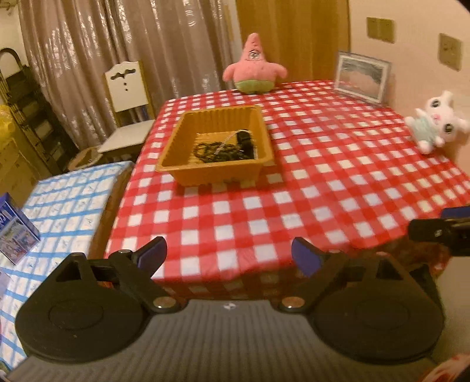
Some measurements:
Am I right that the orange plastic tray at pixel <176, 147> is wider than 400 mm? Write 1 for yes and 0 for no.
0
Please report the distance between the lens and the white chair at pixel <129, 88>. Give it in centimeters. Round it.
Approximately 151 cm.
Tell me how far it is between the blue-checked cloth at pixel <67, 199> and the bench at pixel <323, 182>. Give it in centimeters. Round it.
118 cm or so.
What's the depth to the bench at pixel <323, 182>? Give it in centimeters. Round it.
Its depth is about 40 cm.
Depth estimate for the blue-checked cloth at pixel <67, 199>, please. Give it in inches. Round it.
The blue-checked cloth at pixel <67, 199> sits about 37 in away.
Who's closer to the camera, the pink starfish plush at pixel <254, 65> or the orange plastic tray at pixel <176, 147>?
Pretty sure it's the orange plastic tray.
